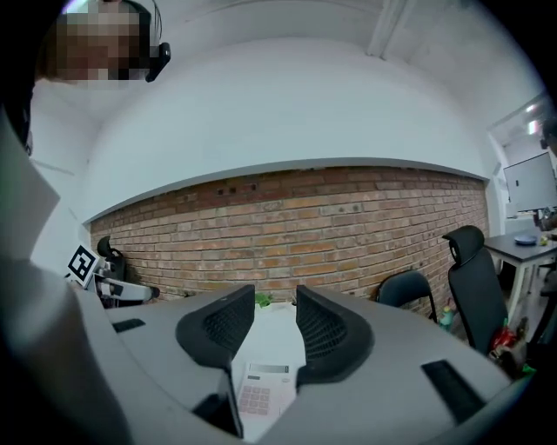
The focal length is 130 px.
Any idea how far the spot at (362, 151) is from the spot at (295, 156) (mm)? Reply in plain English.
As the crow flies, the spot at (362, 151) to the spot at (295, 156) is 349 mm.

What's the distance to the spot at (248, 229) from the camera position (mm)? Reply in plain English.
The spot at (248, 229) sits 701 mm from the camera.

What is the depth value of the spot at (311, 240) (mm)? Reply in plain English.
In camera coordinates, the spot at (311, 240) has a depth of 675 mm.

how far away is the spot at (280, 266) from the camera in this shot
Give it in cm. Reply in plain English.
The distance between the lens and the spot at (280, 266) is 67.3 cm.

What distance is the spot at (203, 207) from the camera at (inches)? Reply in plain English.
Along the camera's viewing axis, the spot at (203, 207) is 28.8 in out.

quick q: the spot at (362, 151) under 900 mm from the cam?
Yes.

